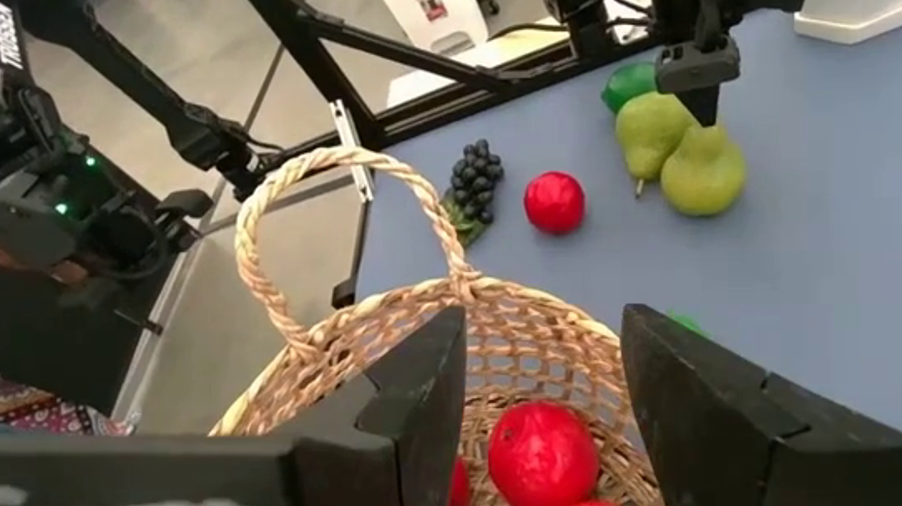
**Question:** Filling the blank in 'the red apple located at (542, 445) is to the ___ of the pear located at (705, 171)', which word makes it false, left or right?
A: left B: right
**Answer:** B

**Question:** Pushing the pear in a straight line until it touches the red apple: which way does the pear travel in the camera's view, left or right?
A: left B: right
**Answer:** A

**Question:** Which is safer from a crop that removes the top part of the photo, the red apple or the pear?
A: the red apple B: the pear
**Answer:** A

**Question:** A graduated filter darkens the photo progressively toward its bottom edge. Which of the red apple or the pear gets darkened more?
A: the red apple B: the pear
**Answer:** A

